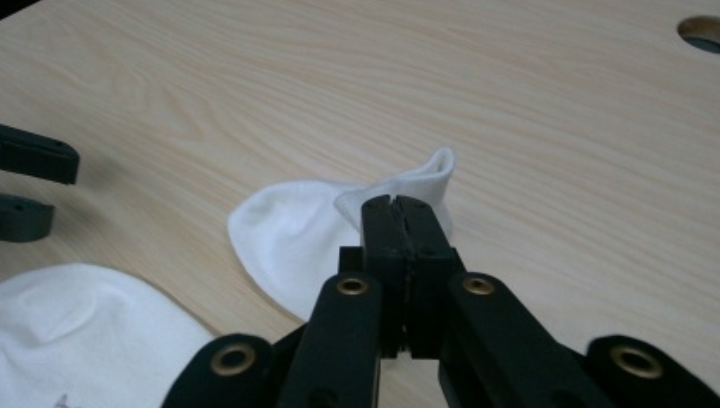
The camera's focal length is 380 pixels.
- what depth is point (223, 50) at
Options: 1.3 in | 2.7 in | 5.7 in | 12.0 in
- 12.0 in
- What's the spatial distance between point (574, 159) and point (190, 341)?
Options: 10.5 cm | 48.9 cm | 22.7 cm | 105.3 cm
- 22.7 cm
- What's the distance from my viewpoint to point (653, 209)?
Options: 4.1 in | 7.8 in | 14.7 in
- 7.8 in
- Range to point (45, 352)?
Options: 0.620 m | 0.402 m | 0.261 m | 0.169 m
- 0.169 m
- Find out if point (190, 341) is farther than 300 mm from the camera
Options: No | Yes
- No
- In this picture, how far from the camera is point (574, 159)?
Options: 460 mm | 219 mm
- 219 mm
